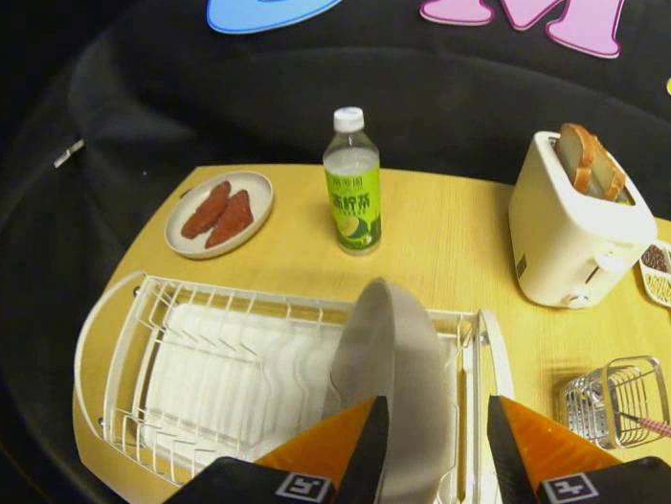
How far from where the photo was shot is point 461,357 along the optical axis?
0.284 metres

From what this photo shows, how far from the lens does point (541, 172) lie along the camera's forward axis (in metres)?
0.290

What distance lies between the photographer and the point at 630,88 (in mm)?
298

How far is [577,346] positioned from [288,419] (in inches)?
13.41

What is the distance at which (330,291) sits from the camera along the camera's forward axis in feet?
1.241

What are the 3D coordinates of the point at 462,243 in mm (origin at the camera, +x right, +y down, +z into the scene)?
(173, -15, 404)

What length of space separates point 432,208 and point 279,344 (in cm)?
31.4

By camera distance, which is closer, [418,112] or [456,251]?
[456,251]

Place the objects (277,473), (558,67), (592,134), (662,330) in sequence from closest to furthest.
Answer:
(277,473)
(662,330)
(558,67)
(592,134)

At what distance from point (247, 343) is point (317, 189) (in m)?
0.303

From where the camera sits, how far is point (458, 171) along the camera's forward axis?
0.570 m

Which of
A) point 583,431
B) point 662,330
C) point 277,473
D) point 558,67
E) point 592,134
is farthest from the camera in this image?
point 592,134

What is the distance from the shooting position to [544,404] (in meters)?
0.234

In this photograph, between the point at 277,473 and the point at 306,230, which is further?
the point at 306,230

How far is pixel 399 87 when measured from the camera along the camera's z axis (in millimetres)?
452

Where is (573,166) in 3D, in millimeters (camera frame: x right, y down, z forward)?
(237, -114, 248)

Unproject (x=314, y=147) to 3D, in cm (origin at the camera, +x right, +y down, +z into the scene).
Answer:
(-5.4, -23.2, 58.9)

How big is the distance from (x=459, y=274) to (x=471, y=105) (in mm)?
339

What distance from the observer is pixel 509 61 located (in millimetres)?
359

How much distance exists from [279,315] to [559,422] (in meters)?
0.336

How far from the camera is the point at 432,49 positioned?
38.0cm

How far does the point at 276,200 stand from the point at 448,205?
0.916ft

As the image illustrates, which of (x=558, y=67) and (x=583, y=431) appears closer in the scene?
(x=583, y=431)
